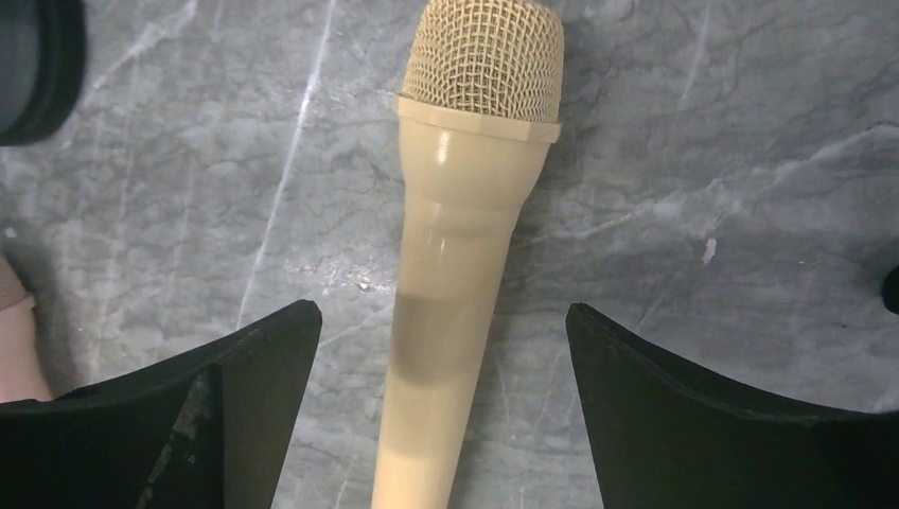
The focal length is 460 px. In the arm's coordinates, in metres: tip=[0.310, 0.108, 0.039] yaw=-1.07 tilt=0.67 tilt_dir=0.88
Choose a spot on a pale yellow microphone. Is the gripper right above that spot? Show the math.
Pale yellow microphone: pixel (478, 100)
Where the gripper would land: (440, 310)
Offset right in the image ≈ 0.015 m
Offset up in the image ≈ 0.063 m
Image right, in the arm's axes = (cos(yaw), sin(yaw)) = (cos(-1.07), sin(-1.07)) = (0.480, -0.877)
Image up, in the arm's axes = (-sin(yaw), cos(yaw)) = (0.877, 0.480)
Move = offset right × image right + offset up × image up = 0.015 × (0.480, -0.877) + 0.063 × (0.877, 0.480) = (0.062, 0.017) m
Target = tip + move = (0.310, 0.108) + (0.062, 0.017) = (0.372, 0.125) m
Length of the move = √(0.062² + 0.017²) = 0.064 m
Lined up (within 0.02 m)? 0.064 ≥ 0.02, so no
